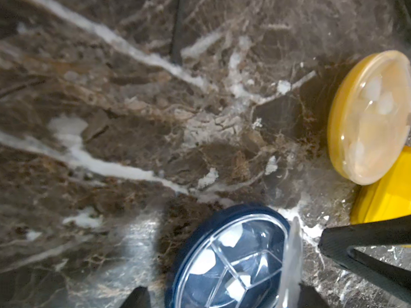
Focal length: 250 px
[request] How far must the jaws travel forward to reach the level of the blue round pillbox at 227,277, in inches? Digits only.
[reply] 1.2
